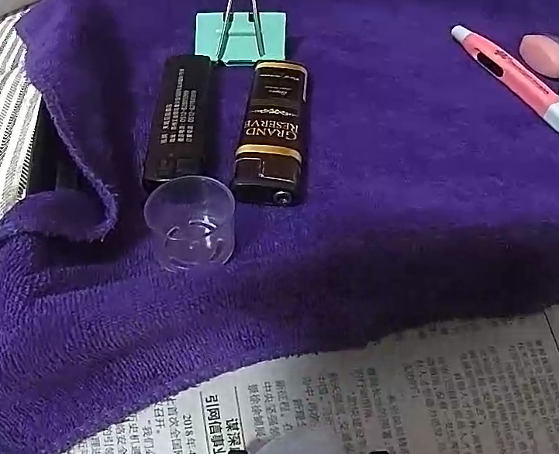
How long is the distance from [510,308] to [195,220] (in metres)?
0.11

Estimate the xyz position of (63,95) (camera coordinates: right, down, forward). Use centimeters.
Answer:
(-7.7, -5.1, 15.7)

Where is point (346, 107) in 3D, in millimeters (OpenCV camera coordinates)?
(28, -53, 201)

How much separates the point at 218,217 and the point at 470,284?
0.264ft

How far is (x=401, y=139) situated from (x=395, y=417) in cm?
11.4

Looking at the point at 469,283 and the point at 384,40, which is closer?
the point at 469,283

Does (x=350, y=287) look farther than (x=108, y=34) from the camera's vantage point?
No

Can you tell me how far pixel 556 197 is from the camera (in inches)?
7.23

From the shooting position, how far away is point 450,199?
174 mm

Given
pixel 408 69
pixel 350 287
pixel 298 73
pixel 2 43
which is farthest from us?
pixel 2 43

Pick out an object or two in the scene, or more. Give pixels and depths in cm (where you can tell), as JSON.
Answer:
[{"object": "newspaper", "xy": [470, 427], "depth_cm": 12.6}, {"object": "pink pen", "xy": [508, 74], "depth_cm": 22.5}, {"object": "clear cup", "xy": [191, 225]}, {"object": "binder clip", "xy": [241, 32], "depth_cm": 21.2}]

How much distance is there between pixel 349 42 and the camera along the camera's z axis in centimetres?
23.6

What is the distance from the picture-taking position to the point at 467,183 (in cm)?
18.1

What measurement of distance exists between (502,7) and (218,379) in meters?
0.29

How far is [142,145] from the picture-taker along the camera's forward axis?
182mm

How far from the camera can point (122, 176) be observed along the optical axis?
0.530ft

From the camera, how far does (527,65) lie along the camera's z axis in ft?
0.83

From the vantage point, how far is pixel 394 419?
0.13m
